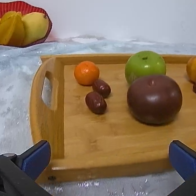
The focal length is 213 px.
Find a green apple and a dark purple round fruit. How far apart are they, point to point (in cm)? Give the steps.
Green apple: at (145, 67), depth ≈ 28.0 cm
Dark purple round fruit: at (154, 100), depth ≈ 22.9 cm
Offset in the image plane ≈ 4.2 cm
Depth offset = 28.0 - 22.9 = 5.1 cm
Straight-line distance = √(offset in the image plane² + depth offset²) = √(4.2² + 5.1²) = 6.6 cm
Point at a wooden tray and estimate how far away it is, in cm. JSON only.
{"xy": [44, 128], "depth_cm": 19.6}
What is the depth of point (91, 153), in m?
0.201
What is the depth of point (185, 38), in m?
0.772
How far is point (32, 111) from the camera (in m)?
0.205
